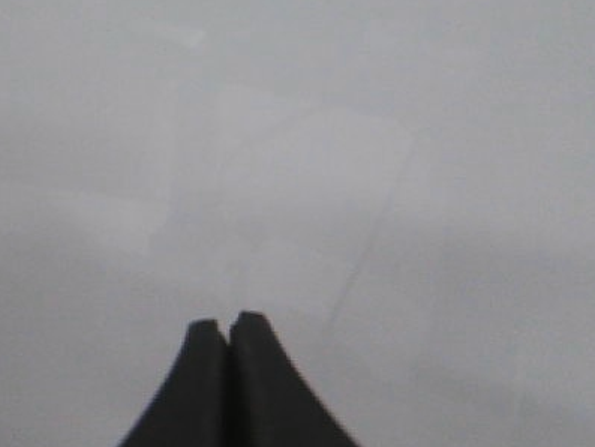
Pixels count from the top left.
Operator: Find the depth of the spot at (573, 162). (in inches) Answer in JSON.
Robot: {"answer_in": 8.6}
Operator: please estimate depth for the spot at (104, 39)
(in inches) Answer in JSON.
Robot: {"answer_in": 9.7}
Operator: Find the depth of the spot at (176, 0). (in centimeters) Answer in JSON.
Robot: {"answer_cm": 23.2}
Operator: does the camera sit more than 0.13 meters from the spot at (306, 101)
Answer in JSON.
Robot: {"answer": true}
